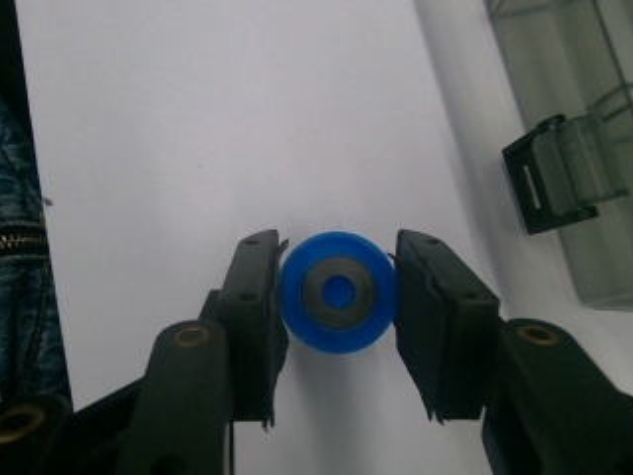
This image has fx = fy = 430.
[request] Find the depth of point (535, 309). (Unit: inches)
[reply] 5.1 in
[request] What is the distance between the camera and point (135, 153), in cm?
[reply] 13.1 cm
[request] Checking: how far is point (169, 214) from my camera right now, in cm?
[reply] 12.9 cm
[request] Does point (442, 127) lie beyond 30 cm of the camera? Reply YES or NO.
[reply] NO
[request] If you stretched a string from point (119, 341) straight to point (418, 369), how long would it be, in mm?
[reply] 87 mm
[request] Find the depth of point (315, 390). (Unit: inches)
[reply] 4.9 in
